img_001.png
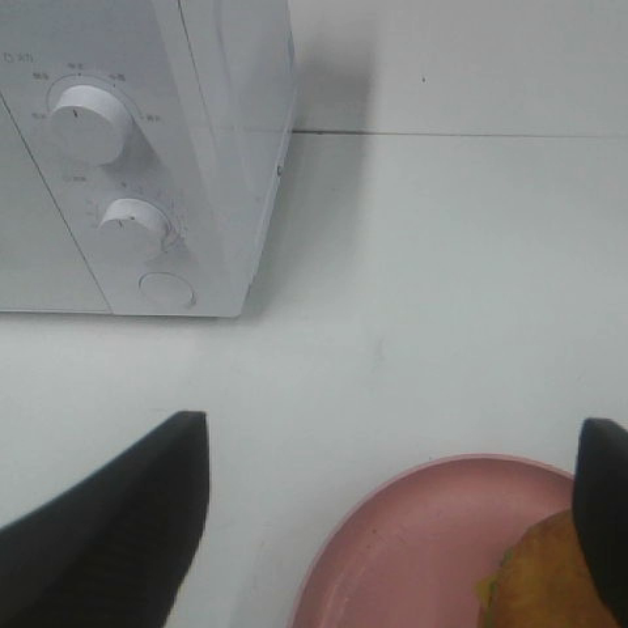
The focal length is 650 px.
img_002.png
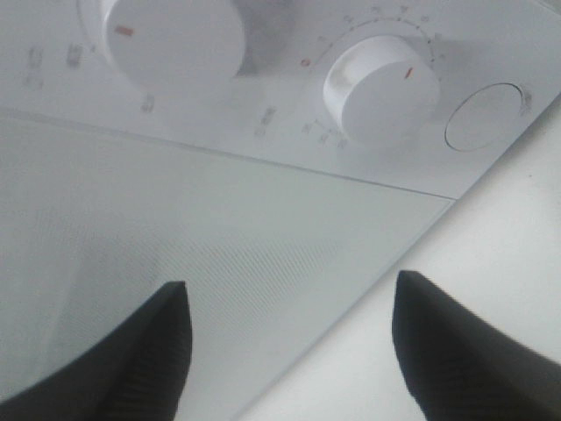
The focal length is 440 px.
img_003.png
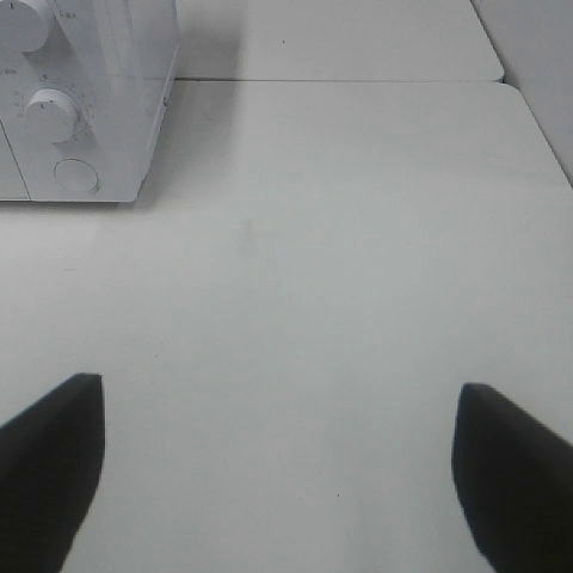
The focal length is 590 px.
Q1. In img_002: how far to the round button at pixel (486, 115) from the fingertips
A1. 12.7 cm.

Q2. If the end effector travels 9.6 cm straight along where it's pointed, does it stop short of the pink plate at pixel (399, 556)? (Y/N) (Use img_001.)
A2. Y.

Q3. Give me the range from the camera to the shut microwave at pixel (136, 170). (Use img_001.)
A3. 36.7 cm.

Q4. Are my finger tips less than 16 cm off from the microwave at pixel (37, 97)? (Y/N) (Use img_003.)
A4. N.

